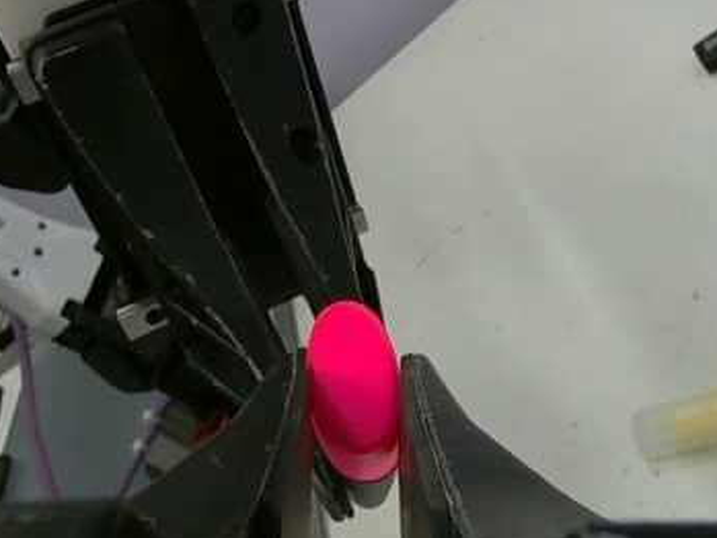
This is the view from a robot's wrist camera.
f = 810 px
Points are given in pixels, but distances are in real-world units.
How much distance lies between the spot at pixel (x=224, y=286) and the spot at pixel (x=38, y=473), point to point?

26.2 in

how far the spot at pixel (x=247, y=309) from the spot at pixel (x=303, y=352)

1.9 in

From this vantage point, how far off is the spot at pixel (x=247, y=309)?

7.2 in

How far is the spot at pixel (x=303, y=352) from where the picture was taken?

5.5 in

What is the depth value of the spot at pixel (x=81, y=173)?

7.7 in

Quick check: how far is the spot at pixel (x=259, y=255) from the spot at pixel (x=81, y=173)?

2.2 in

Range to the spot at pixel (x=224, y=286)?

7.2 in

